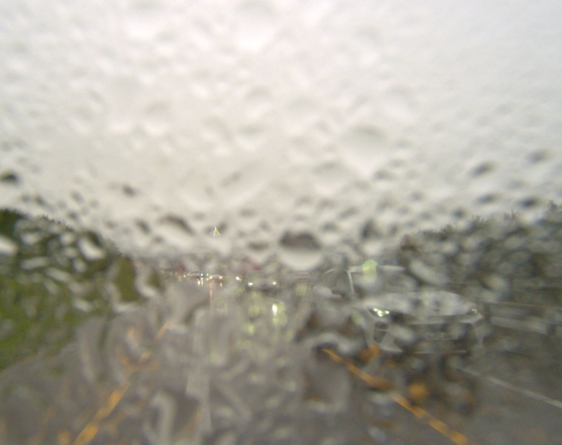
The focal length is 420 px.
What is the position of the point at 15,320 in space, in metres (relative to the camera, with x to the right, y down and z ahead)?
(-9.47, 3.40, 13.25)

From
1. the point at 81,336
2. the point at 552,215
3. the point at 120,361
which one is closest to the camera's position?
the point at 120,361

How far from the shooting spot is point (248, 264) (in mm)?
74415

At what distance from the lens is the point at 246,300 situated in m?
22.5

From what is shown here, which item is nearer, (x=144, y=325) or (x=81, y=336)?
(x=81, y=336)

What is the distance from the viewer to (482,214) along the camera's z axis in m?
65.2

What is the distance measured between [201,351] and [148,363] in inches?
55.4

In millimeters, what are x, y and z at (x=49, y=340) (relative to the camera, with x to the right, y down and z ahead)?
(-5639, 2827, 9131)

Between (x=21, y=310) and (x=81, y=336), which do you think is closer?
(x=81, y=336)

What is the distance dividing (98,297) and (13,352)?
1918cm

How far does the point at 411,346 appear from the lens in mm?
7215

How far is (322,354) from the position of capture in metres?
8.42

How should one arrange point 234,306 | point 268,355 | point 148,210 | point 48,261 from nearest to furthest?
point 268,355, point 234,306, point 148,210, point 48,261

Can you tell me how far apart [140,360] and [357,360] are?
4.06 metres

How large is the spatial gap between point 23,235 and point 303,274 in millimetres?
49438

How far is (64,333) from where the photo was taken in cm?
1012

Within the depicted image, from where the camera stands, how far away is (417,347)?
7.29m

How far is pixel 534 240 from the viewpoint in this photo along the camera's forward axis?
54.1m

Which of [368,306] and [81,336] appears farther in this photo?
[81,336]

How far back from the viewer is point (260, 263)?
246 ft

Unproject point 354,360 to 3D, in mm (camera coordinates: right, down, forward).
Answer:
(1244, 2489, 7712)

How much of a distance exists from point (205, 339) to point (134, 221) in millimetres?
23011

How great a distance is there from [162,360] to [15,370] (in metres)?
2.68
